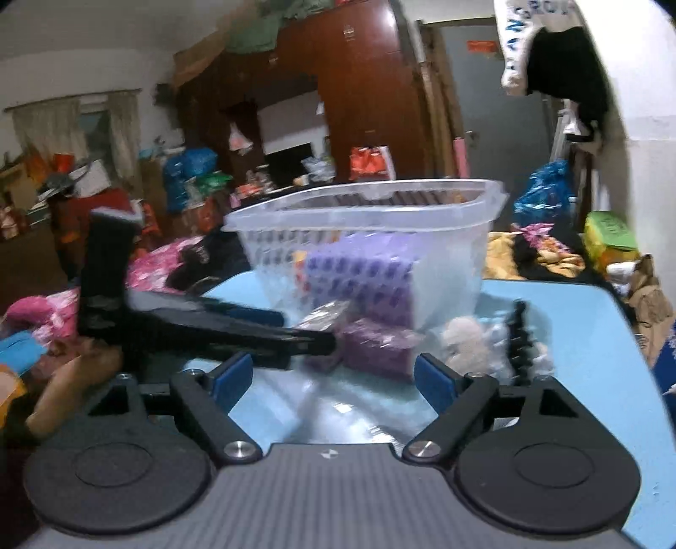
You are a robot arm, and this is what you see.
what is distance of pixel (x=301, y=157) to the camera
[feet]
9.4 ft.
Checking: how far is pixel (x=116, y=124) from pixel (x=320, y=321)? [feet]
My estimate is 13.3 ft.
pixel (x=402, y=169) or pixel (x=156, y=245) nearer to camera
Pixel (x=402, y=169) is closer to the camera.
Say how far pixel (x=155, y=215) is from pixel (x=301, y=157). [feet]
approx 6.1 ft
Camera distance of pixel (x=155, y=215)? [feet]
Depth: 10.5 ft.
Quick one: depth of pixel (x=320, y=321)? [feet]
Its depth is about 0.9 ft.
